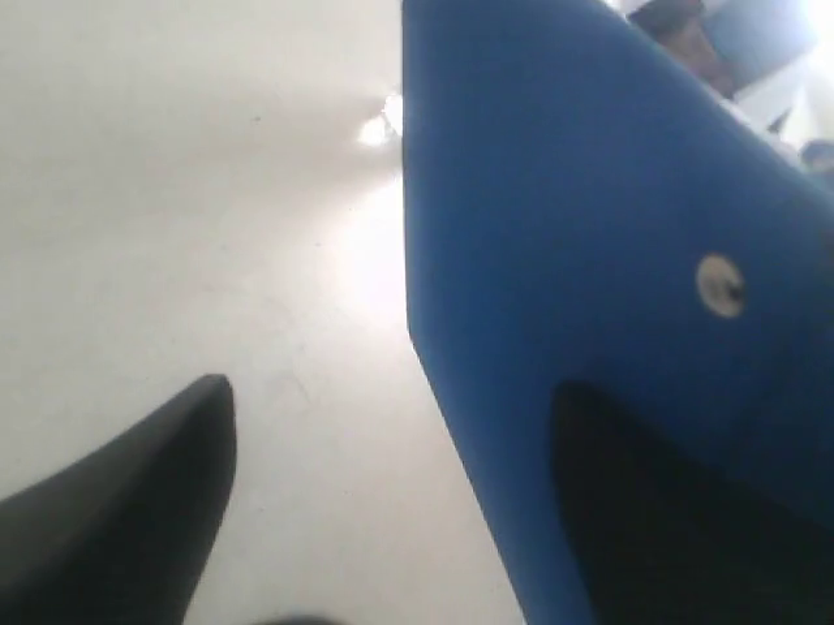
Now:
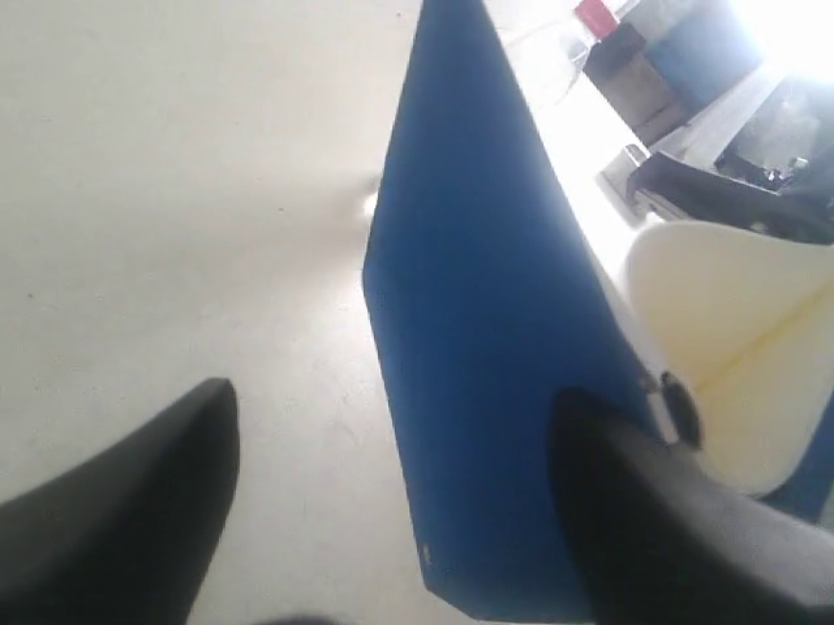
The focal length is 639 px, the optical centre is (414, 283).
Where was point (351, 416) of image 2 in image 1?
[306, 368]
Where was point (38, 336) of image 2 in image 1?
out of view
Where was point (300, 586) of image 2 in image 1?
hidden
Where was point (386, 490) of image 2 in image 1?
[336, 458]
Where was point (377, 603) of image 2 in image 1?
[302, 592]
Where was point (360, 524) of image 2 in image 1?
[296, 496]
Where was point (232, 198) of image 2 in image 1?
[195, 100]
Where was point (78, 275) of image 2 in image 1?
out of view
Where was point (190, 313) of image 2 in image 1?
[115, 228]
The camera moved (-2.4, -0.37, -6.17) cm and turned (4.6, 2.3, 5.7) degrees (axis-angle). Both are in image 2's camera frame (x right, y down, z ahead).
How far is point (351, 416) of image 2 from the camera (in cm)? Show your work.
In image 1: (306, 368)
Lens distortion: small
With the camera's turn undone = (306, 368) rotated by (-4.6, -2.3, -5.7) degrees = (289, 434)
Parallax in x = 289 − 351 = -62 px
Pixels from centre = 289 − 414 = -125 px
Depth = (focal length × move right − pixels from centre × move ahead) ÷ parallax = (639 × (-2.4) − (-125) × (-6.17)) ÷ (-62) = (-1533.6 − 771.25) ÷ (-62) = -2304.85 ÷ (-62) = 37.2 cm
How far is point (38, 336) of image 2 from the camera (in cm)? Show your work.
In image 1: out of view, so can't triangulate
Depth ≈ 27.2 cm
